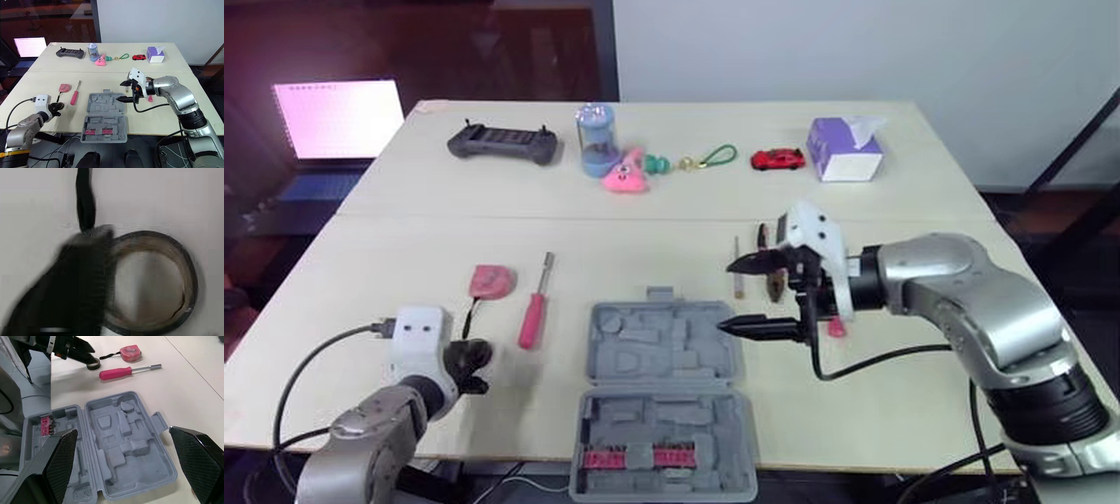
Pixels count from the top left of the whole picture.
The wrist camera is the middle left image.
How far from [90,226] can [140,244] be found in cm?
2.5

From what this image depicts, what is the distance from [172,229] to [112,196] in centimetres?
3.1

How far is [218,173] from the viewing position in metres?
0.136

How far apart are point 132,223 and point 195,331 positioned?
0.164ft

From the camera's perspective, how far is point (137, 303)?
0.409 ft

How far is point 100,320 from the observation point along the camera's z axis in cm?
9.7

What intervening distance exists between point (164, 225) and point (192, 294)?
0.033 m

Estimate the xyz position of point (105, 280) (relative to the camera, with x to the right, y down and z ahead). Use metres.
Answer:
(-0.002, 0.009, 0.107)

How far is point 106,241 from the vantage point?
0.108 m

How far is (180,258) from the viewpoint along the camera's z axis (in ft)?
0.394

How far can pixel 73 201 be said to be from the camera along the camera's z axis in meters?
0.141

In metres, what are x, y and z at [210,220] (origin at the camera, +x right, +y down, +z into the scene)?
(0.041, -0.013, 0.128)

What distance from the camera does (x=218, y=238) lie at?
12.5cm

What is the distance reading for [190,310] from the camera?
11.2cm
